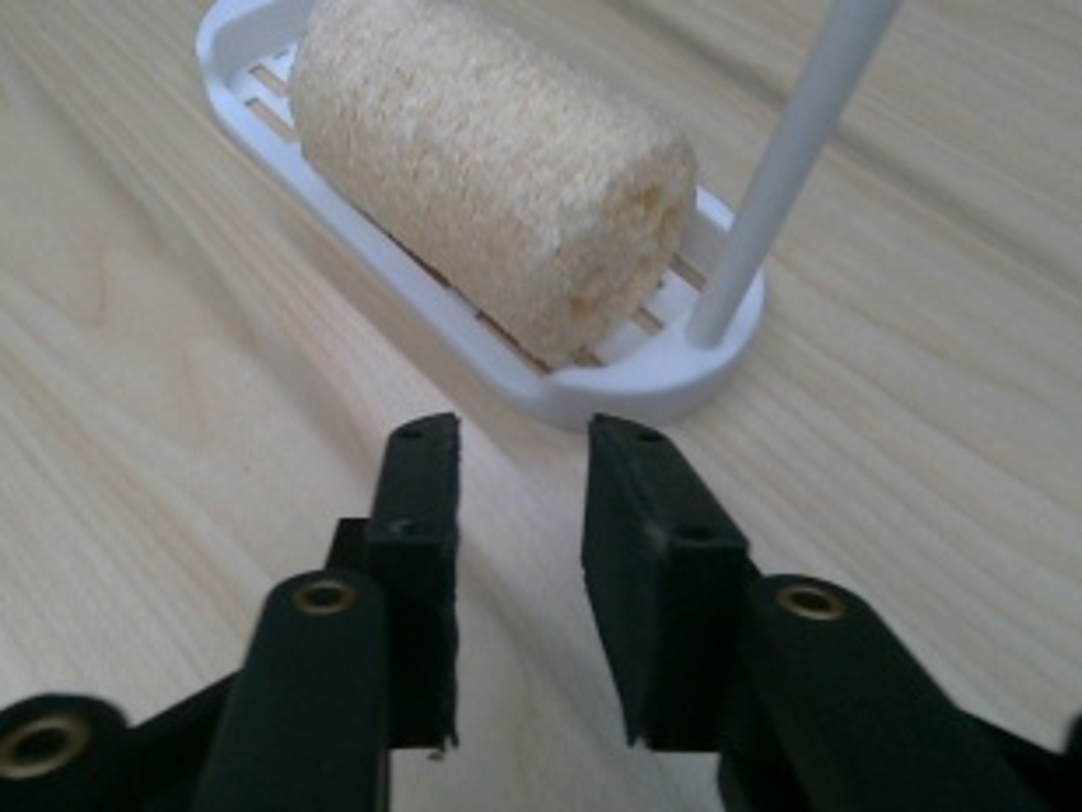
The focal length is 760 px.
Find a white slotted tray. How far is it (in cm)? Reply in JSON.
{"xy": [642, 376], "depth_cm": 14.9}
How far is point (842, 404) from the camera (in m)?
0.165
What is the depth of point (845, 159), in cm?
20.1
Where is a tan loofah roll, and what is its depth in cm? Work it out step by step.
Pixel: (505, 166)
Edge pixels: (404, 242), (557, 59)
Apparent size = √((557 − 404)² + (242 − 59)²) = 239 px
Physical size ≈ 4.6 cm
Depth = focal length × physical size / apparent size = 760 × 4.6 / 239 = 14.6 cm
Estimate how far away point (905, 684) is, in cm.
5.9
